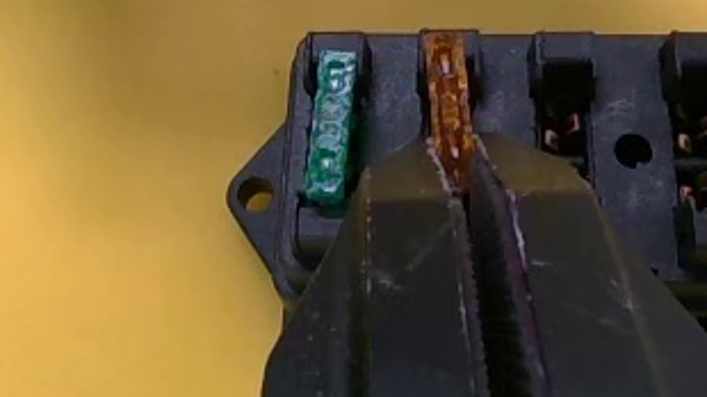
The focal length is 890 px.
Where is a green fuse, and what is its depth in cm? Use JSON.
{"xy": [329, 135], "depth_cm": 11.4}
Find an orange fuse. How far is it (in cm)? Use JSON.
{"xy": [441, 87], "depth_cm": 11.6}
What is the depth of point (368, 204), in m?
0.078
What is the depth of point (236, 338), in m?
0.133
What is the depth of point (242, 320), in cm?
13.4
